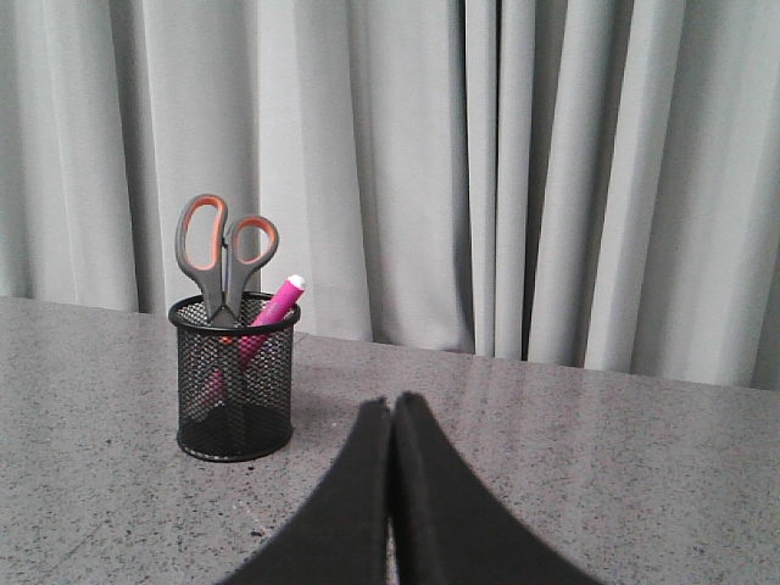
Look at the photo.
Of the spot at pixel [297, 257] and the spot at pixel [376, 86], the spot at pixel [297, 257] is lower.
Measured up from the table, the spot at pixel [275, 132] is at 21.4 centimetres.
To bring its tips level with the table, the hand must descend 16.2 centimetres.
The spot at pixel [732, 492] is 0.0 centimetres above the table.
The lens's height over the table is 22.1 centimetres.
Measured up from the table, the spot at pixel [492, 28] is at 32.3 centimetres.
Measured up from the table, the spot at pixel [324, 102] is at 24.7 centimetres.
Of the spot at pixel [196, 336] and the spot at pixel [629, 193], the spot at pixel [629, 193] is higher.
